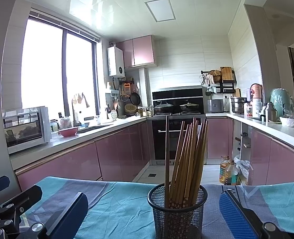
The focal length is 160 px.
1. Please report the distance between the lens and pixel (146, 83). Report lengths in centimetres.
Depth: 302.3 cm.
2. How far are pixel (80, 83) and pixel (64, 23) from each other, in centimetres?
About 92.2 cm apart.
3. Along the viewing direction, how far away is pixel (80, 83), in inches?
It's roughly 84.4 in from the lens.
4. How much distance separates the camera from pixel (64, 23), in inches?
It's roughly 64.5 in from the lens.
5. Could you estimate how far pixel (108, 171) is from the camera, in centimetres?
About 139.1 cm.
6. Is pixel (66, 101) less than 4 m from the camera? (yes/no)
Yes.
